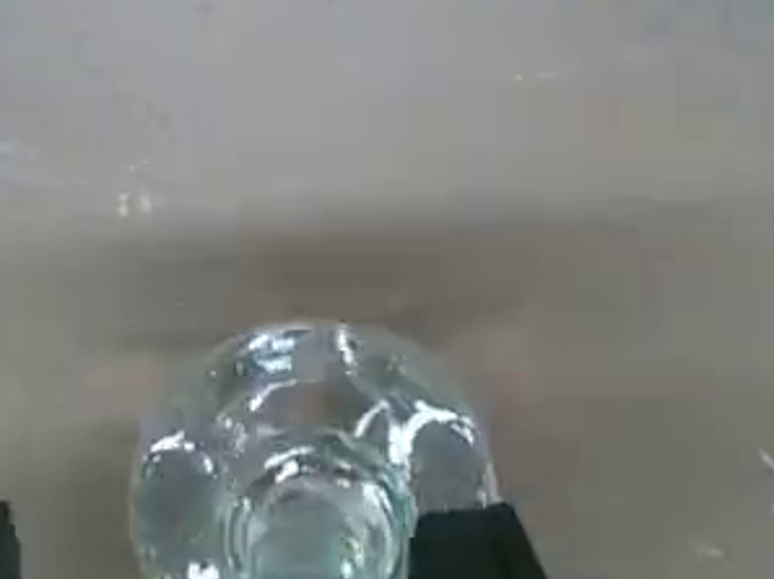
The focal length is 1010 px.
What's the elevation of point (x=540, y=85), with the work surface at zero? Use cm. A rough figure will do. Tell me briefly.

Its height is 0 centimeters.

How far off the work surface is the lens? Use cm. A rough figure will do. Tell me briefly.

It's 25 centimeters up.

